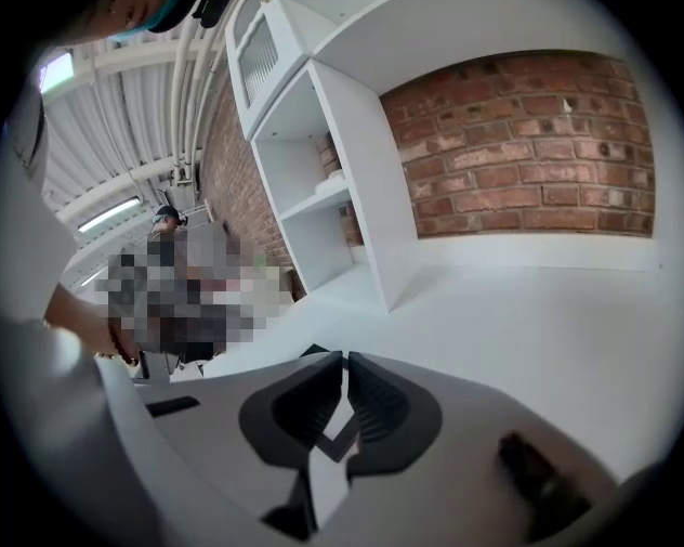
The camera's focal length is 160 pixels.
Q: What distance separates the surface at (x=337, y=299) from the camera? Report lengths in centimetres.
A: 42 centimetres
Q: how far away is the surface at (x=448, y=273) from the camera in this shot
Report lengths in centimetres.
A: 37 centimetres
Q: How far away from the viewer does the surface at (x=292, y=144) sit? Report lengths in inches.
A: 17 inches
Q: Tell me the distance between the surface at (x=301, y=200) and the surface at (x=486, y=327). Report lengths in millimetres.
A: 538 millimetres
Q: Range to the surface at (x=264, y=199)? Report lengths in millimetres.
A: 1034 millimetres
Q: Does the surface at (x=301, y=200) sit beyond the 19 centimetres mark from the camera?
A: yes
